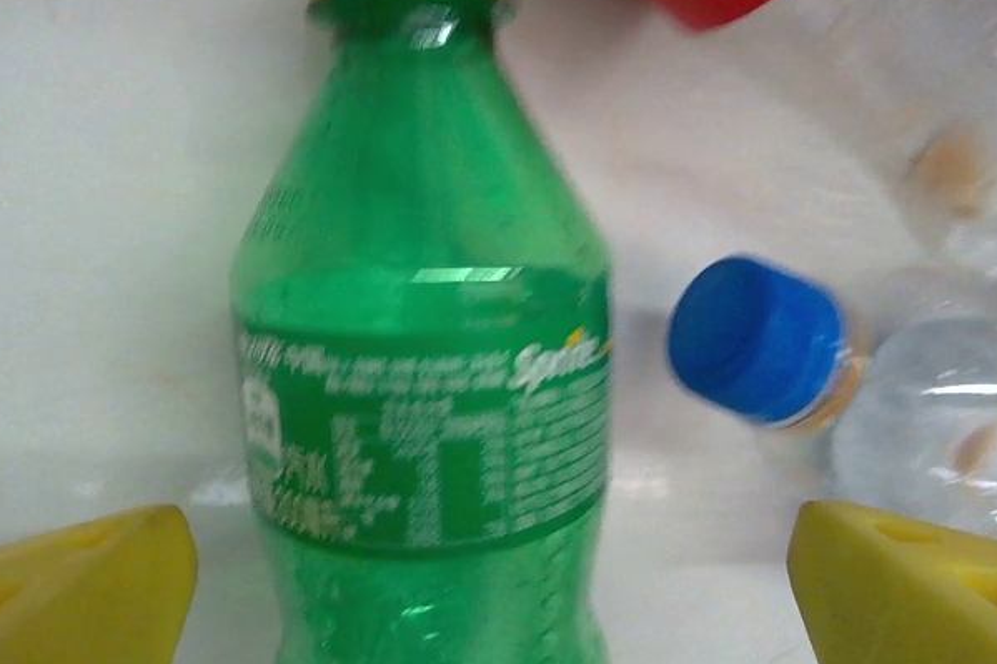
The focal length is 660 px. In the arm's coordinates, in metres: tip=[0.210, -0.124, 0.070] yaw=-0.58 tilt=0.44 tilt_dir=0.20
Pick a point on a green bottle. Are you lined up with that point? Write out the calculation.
Green bottle: pixel (421, 268)
Going straight down, the gripper lands at: (491, 537)
Offset right in the picture ≈ -0.009 m
Offset up in the picture ≈ 0.039 m
Picture right, in the arm's axes = (cos(yaw), sin(yaw)) = (cos(-0.58), sin(-0.58)) = (0.836, -0.548)
Picture up, in the arm's axes = (-sin(yaw), cos(yaw)) = (0.548, 0.836)
Move = offset right * picture right + offset up * picture up = -0.009 * (0.836, -0.548) + 0.039 * (0.548, 0.836) = (0.014, 0.038) m
Goal = tip + move = (0.210, -0.124) + (0.014, 0.038) = (0.224, -0.086) m
Distance to move = sqrt(0.014^2 + 0.038^2) = 0.040 m
Lined up (within 0.02 m)? 0.040 >= 0.02, so no
